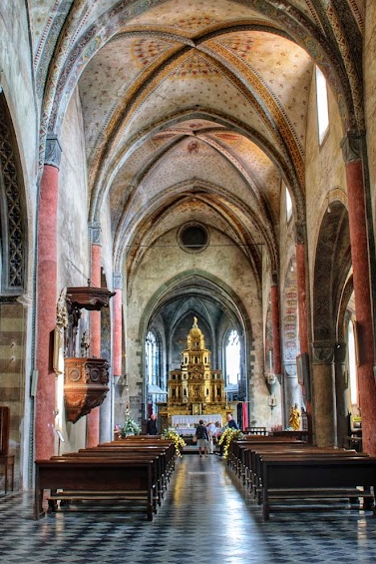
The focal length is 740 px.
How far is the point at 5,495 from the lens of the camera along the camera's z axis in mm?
13137

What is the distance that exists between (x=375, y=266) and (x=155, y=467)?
6447mm

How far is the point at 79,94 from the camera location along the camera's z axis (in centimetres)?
2132

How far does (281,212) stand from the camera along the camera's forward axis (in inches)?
1146

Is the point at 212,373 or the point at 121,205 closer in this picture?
the point at 121,205

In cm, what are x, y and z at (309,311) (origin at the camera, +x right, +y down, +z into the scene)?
(348, 85, 2134)

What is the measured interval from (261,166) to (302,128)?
254 inches

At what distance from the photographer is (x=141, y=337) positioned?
38.1 meters

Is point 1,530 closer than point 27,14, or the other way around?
point 1,530

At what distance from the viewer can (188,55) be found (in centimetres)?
2114

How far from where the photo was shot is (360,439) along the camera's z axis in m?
21.3

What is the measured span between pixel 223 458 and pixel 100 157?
37.1 feet

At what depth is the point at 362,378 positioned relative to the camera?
15181mm

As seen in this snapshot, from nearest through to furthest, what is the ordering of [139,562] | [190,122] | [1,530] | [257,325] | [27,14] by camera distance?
[139,562] → [1,530] → [27,14] → [190,122] → [257,325]

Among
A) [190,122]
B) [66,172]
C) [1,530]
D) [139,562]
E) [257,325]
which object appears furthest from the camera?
[257,325]

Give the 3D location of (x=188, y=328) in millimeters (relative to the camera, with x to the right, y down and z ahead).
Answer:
(62, 3346, 53304)

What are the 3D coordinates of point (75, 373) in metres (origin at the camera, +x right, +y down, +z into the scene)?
(-2.65, 2.15, 17.47)

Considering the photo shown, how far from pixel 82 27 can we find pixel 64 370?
7.68 m

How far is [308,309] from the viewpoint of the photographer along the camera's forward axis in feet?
70.4

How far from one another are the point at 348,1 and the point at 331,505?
10.2m

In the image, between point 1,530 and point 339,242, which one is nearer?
point 1,530

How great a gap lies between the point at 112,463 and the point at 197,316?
4201cm

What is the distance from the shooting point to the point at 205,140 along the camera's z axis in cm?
2778
